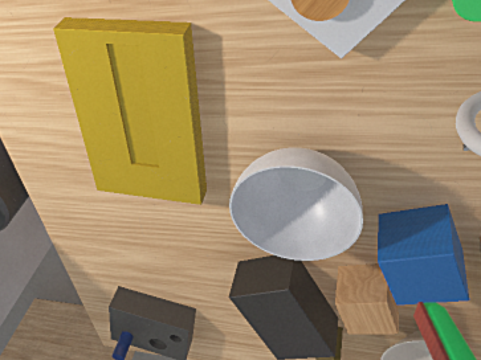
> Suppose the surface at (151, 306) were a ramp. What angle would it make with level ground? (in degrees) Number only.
90
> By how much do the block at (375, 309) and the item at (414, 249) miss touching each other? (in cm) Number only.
1.2
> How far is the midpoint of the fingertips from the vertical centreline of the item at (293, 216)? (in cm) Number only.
19.5
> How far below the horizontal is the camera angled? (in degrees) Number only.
46
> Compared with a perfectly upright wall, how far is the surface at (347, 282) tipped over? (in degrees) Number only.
0
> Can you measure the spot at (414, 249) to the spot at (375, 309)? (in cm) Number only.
8.1
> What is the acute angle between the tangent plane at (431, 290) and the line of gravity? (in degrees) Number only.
90
